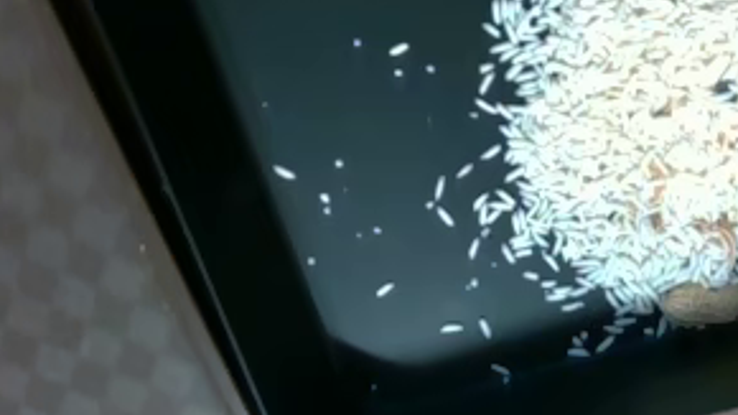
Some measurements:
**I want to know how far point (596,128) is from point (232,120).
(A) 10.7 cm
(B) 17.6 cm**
(A)

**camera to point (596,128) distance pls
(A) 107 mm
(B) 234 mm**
(B)

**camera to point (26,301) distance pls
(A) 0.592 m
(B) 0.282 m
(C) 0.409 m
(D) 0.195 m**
(B)

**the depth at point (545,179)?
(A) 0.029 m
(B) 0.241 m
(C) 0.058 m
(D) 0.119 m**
(B)

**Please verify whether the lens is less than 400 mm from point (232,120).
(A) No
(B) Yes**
(B)

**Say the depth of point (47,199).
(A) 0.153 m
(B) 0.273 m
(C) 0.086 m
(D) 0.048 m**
(B)

